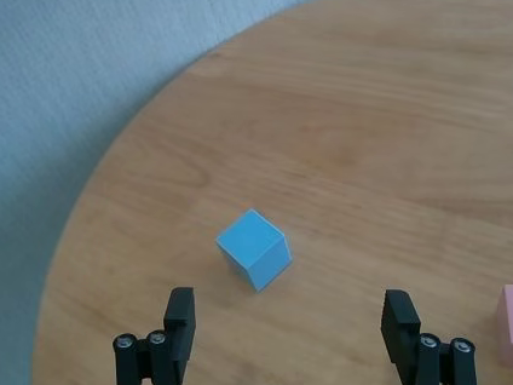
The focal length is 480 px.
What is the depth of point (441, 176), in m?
0.315
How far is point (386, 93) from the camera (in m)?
0.378
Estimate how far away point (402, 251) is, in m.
0.286
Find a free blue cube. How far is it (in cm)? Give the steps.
Location: (255, 247)
Edges: (233, 225), (280, 272)
Apparent span = √((280 - 233)² + (272 - 225)²) = 66 px
Physical span ≈ 4.1 cm
Distance from the camera = focal length × physical span / apparent span = 480 × 4.1 / 66 = 29.8 cm
